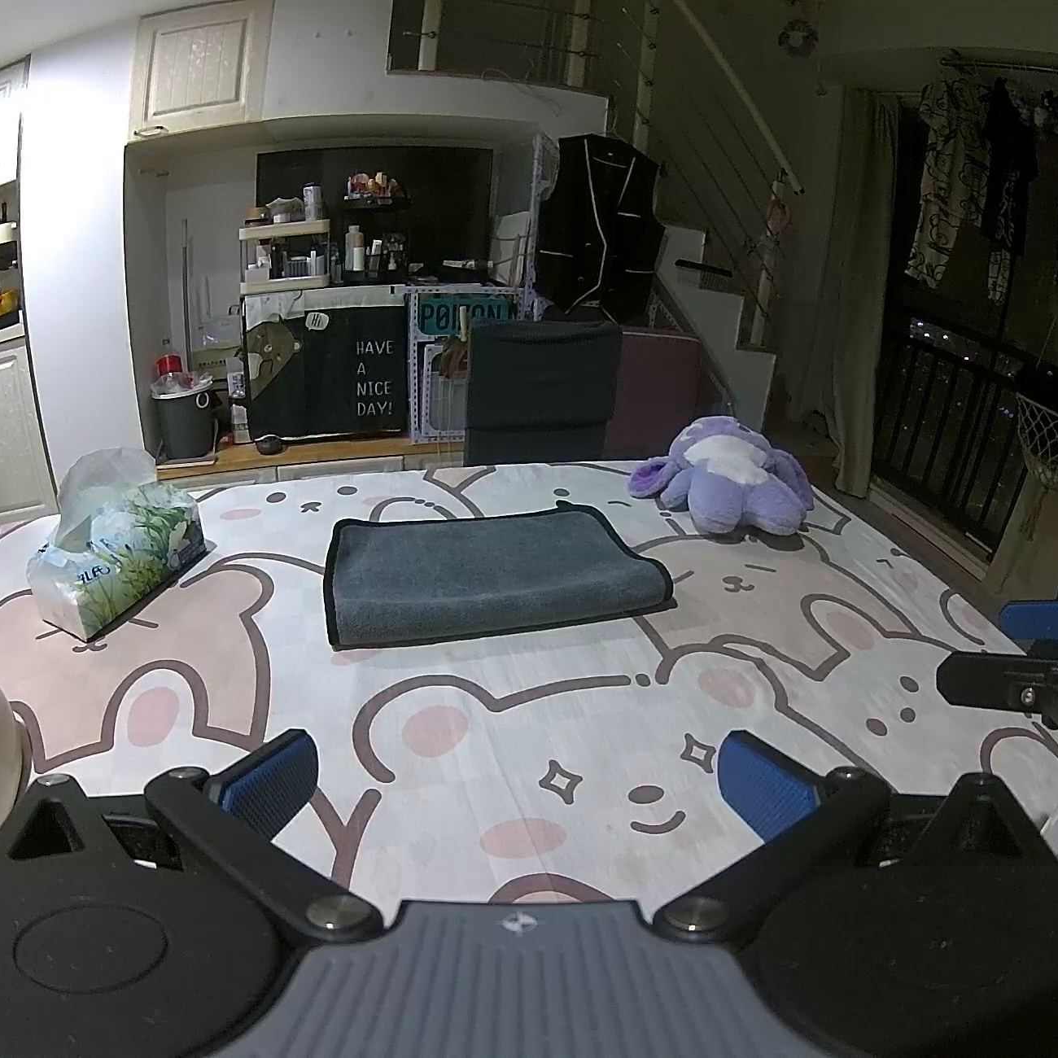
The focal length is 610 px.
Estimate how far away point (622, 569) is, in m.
0.55
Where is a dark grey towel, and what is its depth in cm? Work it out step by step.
Pixel: (399, 582)
Opposite edges: (324, 586), (657, 561)
Size in the image = √((657 - 324)² + (586 - 561)²) = 334 px
Physical size ≈ 29.9 cm
Distance from the camera = focal length · physical size / size in the image = 610 · 29.9 / 334 = 54.6 cm
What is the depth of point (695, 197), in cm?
195.9
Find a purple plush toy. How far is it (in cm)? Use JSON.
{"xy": [720, 468], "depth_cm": 68.1}
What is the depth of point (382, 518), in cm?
65.5
